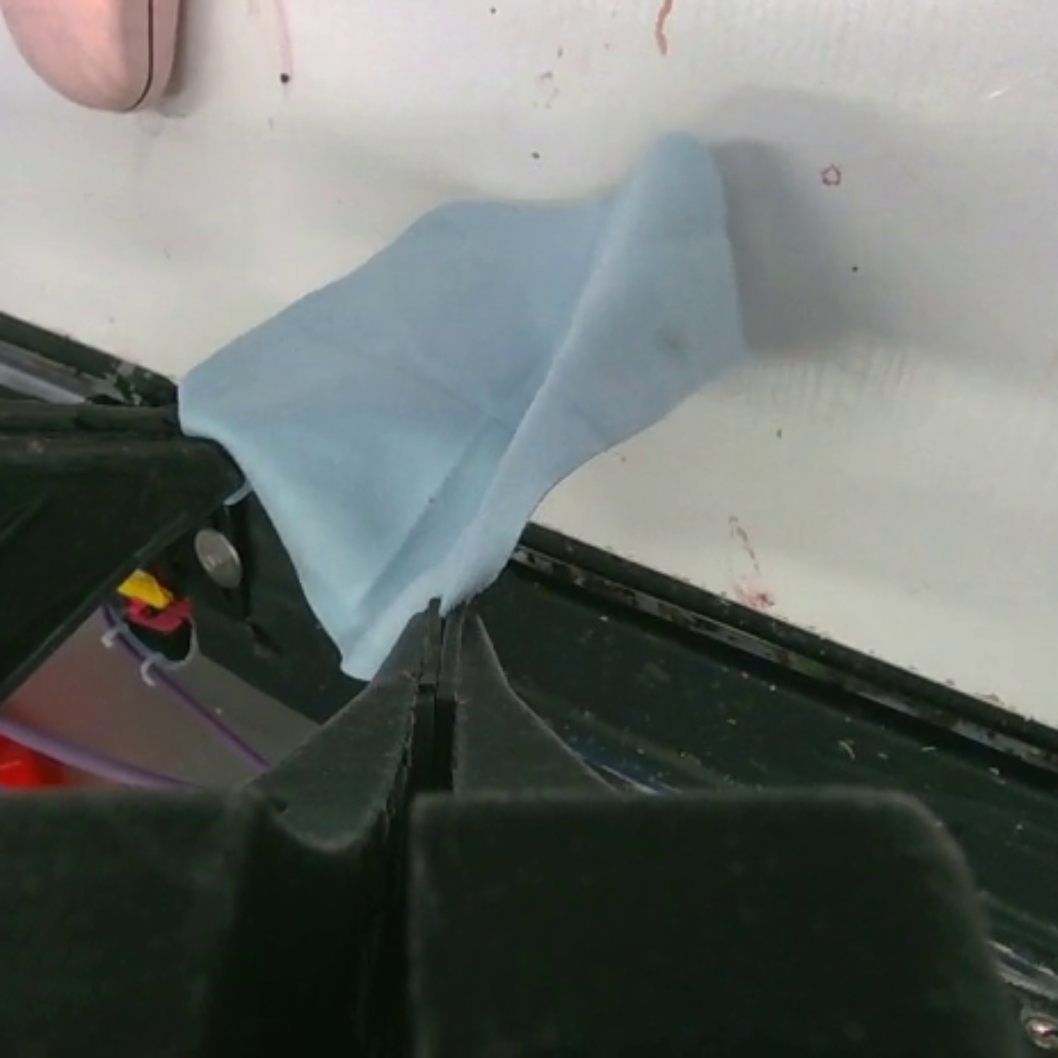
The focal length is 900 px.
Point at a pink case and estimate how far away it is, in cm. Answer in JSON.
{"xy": [92, 23], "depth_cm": 26.6}
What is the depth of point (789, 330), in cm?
21.4
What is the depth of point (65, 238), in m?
0.381
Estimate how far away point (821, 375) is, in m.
0.214
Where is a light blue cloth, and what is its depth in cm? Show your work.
Location: (405, 412)
Opposite edges: (278, 524), (723, 227)
Apparent span = √((723 − 278)² + (524 − 227)²) = 535 px
True span ≈ 11.9 cm
Depth = focal length × true span ÷ apparent span = 900 × 11.9 ÷ 535 = 20.0 cm
